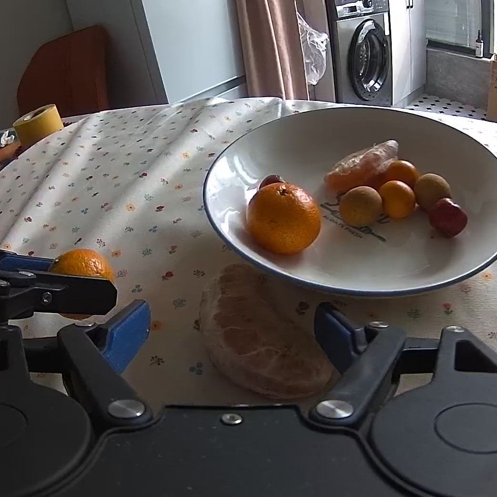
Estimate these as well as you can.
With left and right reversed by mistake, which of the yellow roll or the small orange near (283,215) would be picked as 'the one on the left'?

the small orange

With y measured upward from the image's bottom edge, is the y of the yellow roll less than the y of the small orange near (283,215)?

no

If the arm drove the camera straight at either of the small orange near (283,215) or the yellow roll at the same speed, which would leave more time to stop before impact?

the yellow roll

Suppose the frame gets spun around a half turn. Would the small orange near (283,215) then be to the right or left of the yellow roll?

left

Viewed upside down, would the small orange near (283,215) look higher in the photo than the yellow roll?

yes

